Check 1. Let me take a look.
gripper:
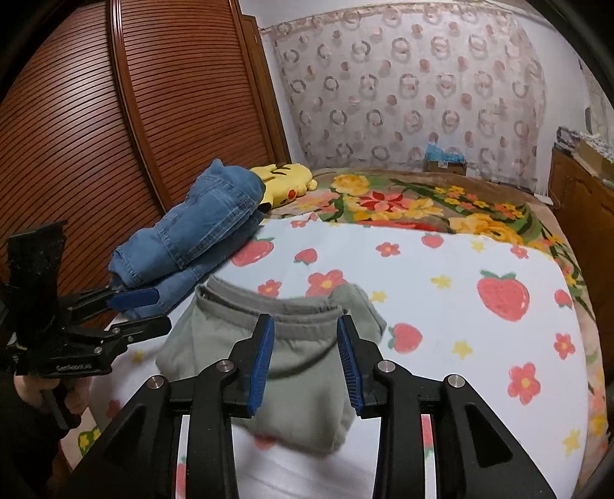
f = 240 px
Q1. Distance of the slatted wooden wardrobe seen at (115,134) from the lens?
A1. Close to 0.595 m.

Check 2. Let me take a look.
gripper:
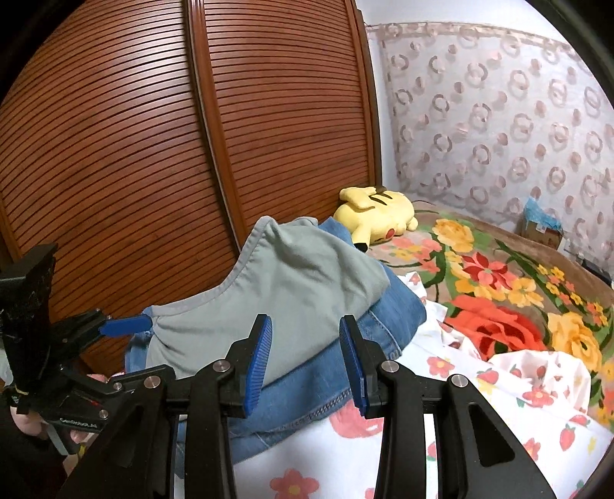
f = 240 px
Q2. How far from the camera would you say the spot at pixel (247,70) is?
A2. Depth: 0.595 m.

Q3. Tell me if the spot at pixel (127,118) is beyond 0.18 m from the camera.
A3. Yes

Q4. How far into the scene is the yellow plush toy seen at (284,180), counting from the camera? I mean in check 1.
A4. About 1.114 m.

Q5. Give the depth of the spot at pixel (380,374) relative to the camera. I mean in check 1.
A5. It's 0.076 m away.

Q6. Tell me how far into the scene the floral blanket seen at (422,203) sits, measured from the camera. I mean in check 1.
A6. Its depth is about 1.005 m.

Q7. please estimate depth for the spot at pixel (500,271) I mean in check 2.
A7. Around 0.653 m.

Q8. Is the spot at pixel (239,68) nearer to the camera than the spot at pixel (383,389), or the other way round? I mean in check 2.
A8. The spot at pixel (383,389), by the look of it.

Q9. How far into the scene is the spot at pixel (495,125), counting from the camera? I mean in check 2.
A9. It's about 1.168 m away.

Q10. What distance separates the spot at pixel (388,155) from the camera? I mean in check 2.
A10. The depth is 2.081 m.

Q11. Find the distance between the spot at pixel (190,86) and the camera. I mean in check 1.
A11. That's 0.786 m.

